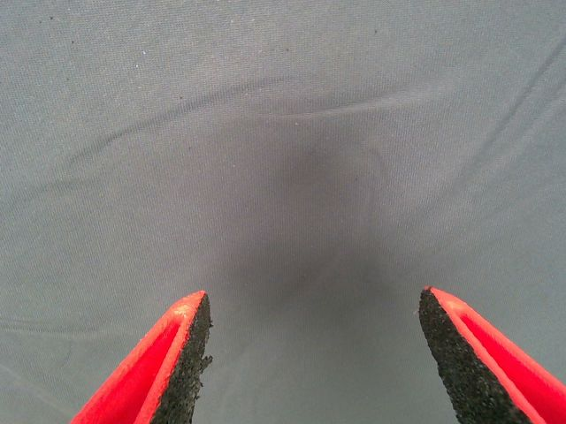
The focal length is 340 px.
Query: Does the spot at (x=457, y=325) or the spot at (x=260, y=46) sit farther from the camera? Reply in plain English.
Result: The spot at (x=260, y=46).
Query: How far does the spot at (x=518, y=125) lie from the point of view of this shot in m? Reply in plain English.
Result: 0.172 metres or so.
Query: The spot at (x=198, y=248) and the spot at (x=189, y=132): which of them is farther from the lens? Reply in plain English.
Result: The spot at (x=198, y=248) is the farther one.
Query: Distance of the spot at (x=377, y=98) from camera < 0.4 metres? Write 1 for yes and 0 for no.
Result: 1
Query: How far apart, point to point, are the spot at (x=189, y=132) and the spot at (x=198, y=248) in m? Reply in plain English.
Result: 0.063 metres
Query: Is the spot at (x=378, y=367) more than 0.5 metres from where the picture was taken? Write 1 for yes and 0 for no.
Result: 0
